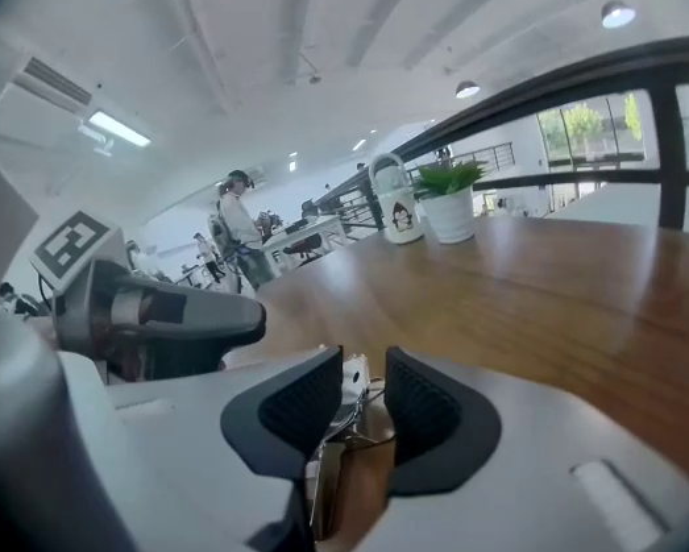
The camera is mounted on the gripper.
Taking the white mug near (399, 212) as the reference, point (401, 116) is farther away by two hundred ninety centimetres.
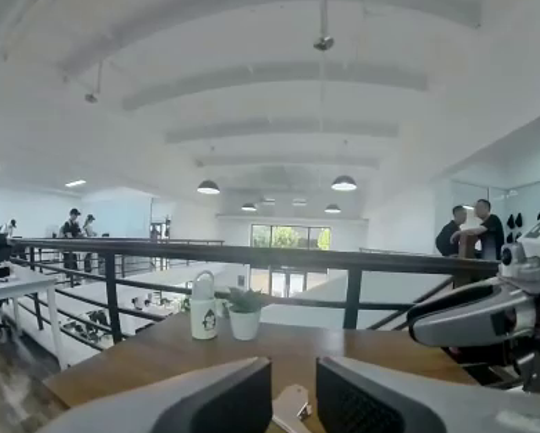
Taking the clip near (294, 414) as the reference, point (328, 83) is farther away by two hundred seventy-seven centimetres.
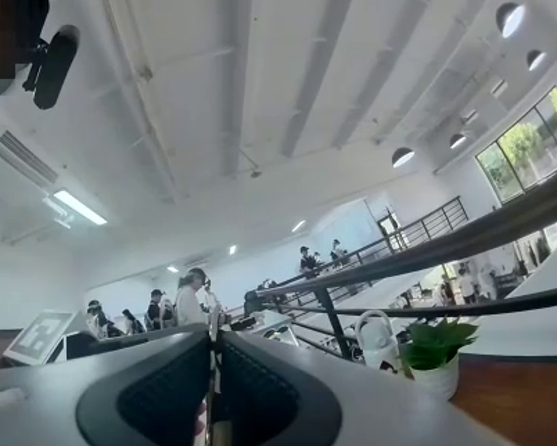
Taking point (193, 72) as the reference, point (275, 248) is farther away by two hundred forty centimetres.
